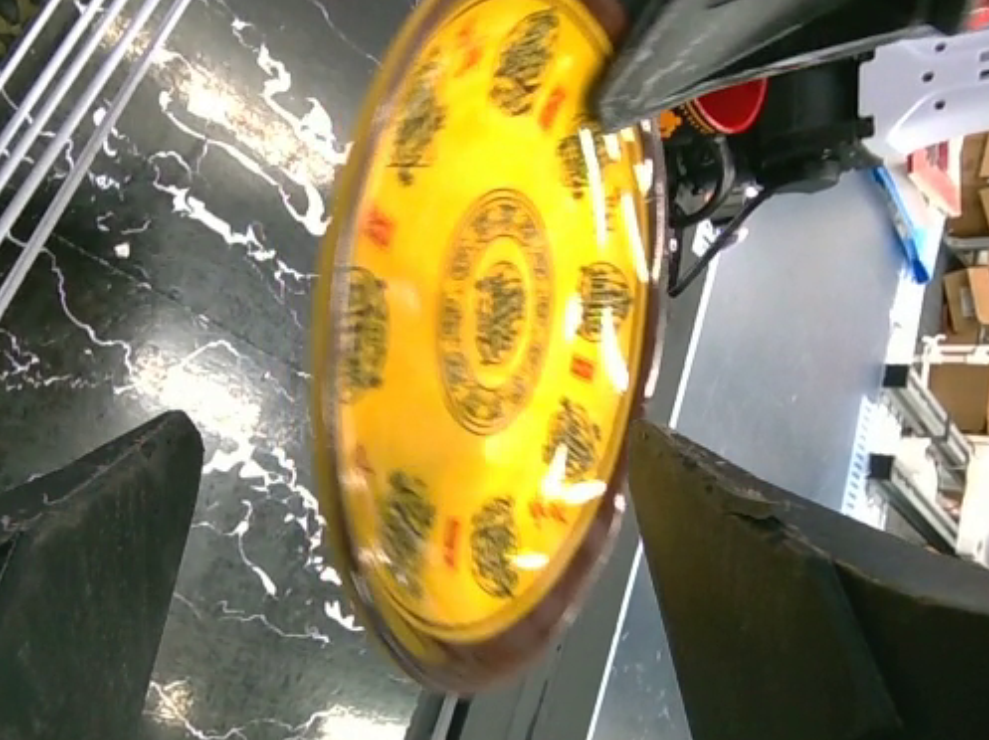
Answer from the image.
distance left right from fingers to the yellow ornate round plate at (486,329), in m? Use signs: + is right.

0.015

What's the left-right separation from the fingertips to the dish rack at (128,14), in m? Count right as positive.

-0.130

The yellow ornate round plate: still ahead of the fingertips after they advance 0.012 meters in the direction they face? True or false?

true

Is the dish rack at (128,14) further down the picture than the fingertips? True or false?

false

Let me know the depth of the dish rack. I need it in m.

0.339

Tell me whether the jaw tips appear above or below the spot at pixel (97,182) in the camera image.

below

